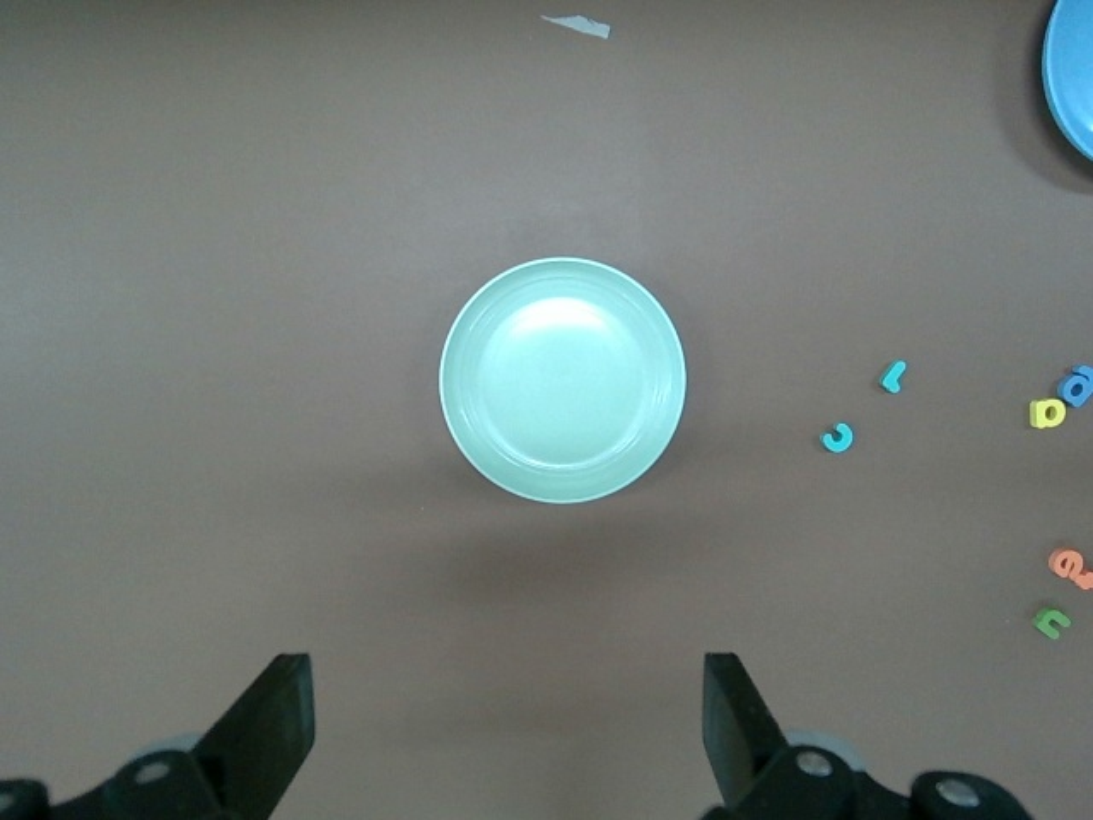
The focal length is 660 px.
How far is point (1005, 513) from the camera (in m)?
0.577
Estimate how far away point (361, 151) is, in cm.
52.7
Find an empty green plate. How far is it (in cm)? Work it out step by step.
Location: (564, 381)
Edges: (439, 380), (687, 380)
Size in the image = 687 − 439 = 248 px
True size ≈ 19.8 cm
Distance from the camera = focal length × true size / size in the image = 660 × 19.8 / 248 = 52.7 cm
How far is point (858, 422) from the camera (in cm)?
56.4
